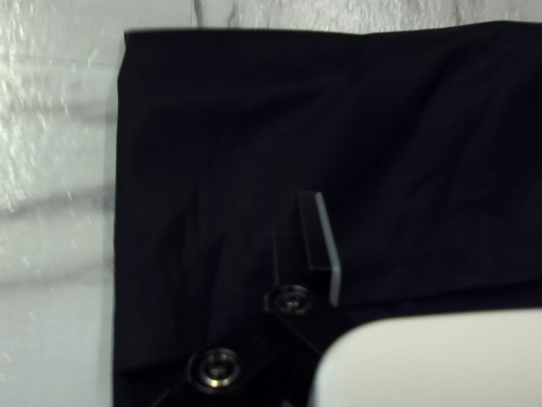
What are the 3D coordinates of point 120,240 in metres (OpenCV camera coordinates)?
(-0.075, 0.018, 0.239)

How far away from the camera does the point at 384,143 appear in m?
0.263

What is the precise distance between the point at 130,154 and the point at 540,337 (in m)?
0.208

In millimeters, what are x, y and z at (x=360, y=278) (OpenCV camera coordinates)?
(47, 40, 261)

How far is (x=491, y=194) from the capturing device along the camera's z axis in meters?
0.270

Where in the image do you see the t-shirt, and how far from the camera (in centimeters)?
[376, 121], 26.1 centimeters

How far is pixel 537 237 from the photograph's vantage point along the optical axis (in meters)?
0.271

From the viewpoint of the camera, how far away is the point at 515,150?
0.273 meters

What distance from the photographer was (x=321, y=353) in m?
0.092

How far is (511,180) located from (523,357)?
8.70 inches

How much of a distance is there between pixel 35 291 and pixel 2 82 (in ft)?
0.363

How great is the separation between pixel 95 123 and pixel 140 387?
0.451 ft

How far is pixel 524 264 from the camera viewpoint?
0.269 meters

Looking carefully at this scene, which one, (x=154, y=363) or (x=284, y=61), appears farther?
(x=284, y=61)

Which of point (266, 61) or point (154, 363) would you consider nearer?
point (154, 363)

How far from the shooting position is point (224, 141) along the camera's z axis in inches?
9.90

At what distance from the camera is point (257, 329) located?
106 mm

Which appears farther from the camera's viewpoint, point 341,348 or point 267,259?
point 267,259
